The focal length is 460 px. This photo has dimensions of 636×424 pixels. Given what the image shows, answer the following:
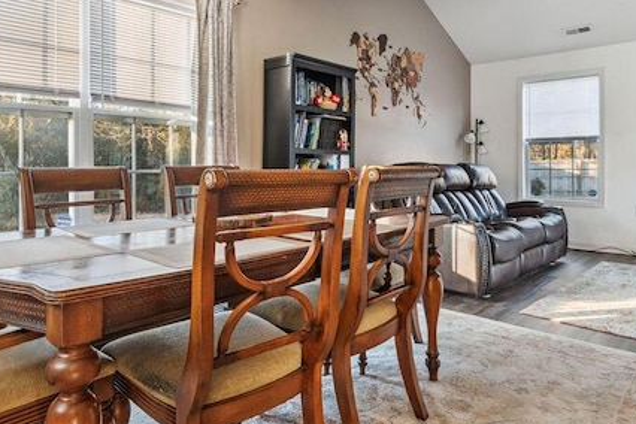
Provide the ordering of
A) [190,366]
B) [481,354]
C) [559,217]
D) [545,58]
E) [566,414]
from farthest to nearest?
[545,58] → [559,217] → [481,354] → [566,414] → [190,366]

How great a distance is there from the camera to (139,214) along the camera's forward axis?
3.11 m

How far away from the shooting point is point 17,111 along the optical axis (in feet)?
8.47

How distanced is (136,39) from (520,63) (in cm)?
508

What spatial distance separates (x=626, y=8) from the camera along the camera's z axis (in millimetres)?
4786

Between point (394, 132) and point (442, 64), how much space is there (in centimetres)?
148

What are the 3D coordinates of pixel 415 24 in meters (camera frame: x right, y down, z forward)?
(1.18, -2.26, 5.39)

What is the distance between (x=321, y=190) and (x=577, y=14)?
17.5 feet

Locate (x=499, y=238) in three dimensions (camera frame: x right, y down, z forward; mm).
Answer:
(1452, 198, 3726)

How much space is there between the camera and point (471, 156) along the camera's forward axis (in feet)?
21.7

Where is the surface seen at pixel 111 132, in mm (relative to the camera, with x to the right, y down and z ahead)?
(-1340, -525, 2979)

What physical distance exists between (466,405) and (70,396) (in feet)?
5.26

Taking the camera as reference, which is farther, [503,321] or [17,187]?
[503,321]

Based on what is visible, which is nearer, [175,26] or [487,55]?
[175,26]

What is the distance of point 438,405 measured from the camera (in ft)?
6.76

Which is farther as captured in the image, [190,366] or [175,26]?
[175,26]

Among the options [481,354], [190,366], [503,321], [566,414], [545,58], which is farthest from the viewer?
[545,58]

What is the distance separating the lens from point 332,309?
4.50ft

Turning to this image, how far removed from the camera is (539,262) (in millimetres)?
4385

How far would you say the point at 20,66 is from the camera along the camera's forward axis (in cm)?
255

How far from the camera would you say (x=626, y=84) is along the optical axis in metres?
5.31

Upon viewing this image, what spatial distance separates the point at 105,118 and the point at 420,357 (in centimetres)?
239

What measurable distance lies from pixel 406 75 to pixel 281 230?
4.62 metres
